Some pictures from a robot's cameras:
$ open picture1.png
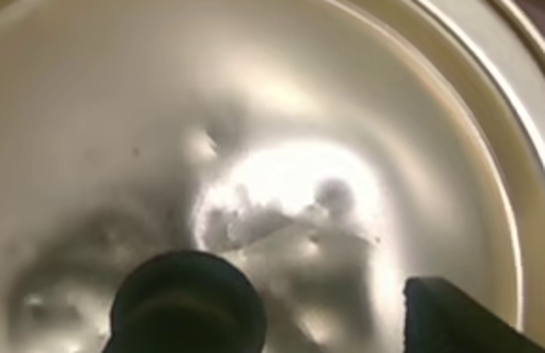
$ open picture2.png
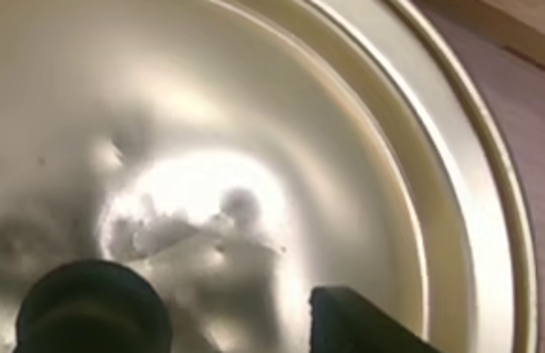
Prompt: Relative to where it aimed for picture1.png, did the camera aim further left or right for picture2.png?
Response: right

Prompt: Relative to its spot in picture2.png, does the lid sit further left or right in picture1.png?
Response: right

